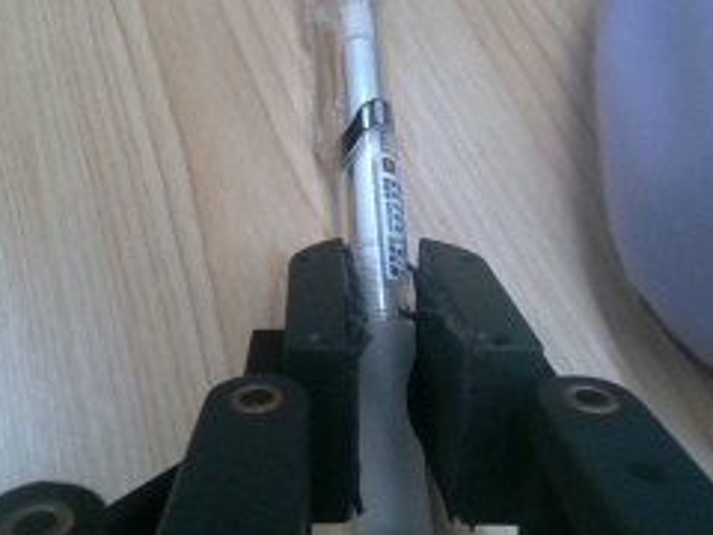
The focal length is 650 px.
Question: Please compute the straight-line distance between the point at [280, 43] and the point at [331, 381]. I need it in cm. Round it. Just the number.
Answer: 9

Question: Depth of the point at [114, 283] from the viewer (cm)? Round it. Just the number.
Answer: 12

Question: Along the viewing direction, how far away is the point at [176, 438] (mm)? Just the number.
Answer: 105

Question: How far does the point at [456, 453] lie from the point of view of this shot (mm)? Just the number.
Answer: 76

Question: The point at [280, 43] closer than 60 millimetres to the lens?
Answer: No.

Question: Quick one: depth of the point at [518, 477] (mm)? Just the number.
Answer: 76

